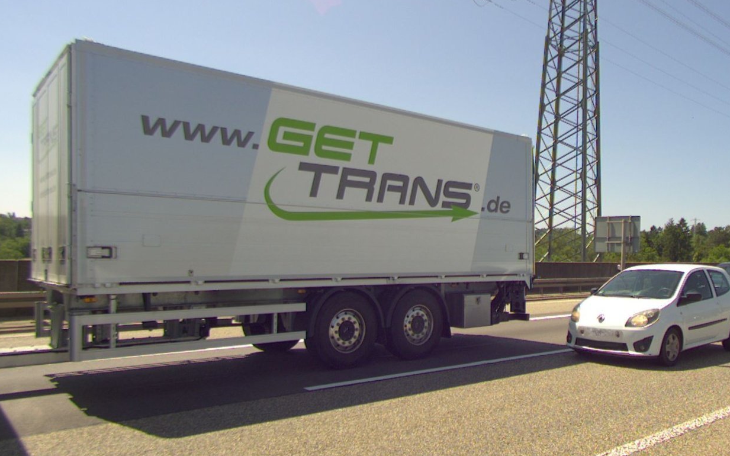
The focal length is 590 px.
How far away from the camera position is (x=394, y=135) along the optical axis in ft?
28.5

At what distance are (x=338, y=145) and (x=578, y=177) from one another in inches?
2287

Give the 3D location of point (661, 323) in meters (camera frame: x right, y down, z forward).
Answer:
(4.24, 1.31, 8.01)

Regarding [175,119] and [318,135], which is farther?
[318,135]

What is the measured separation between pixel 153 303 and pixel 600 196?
65086mm

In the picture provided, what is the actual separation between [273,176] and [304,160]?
51 cm

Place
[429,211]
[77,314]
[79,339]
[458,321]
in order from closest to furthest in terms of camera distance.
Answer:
[77,314] → [79,339] → [429,211] → [458,321]

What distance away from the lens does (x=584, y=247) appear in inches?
2362

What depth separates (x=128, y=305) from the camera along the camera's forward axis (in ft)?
22.8

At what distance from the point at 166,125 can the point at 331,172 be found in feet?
7.05

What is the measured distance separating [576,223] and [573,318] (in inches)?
2445

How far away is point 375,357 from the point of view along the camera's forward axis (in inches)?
353

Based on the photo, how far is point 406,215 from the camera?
8.73 metres

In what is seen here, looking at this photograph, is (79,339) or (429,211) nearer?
(79,339)

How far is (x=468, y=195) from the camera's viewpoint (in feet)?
31.1

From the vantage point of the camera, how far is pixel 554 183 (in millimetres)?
68510

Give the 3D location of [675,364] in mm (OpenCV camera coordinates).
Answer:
(4510, 1899, 8067)

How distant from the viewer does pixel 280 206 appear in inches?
296

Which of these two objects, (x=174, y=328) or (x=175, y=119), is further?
(x=174, y=328)

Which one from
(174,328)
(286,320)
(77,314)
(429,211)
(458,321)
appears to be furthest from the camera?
(458,321)

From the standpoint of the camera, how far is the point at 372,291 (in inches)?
357

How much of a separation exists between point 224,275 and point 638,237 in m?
25.2

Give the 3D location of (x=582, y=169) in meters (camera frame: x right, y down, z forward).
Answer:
(23.10, -6.01, 60.92)
